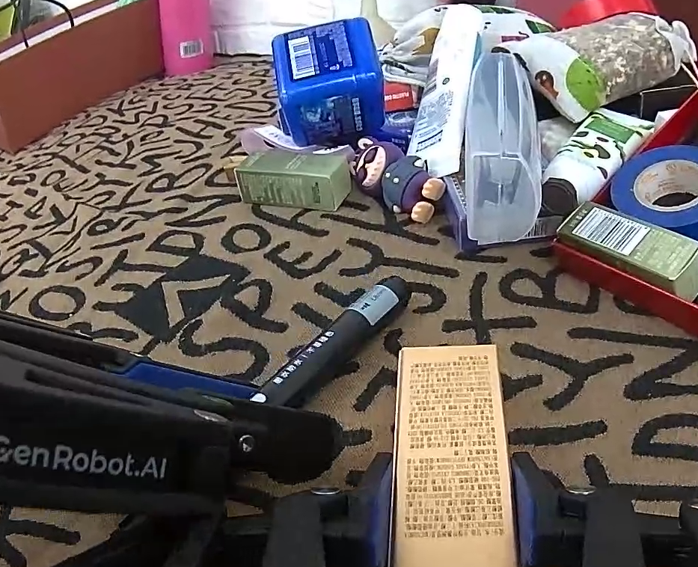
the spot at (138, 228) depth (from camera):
30.9 centimetres.
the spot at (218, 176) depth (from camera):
35.5 centimetres.
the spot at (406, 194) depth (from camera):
27.8 centimetres.
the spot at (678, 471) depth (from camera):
14.3 centimetres.
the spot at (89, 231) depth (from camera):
32.1 centimetres.
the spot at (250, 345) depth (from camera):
22.1 centimetres.
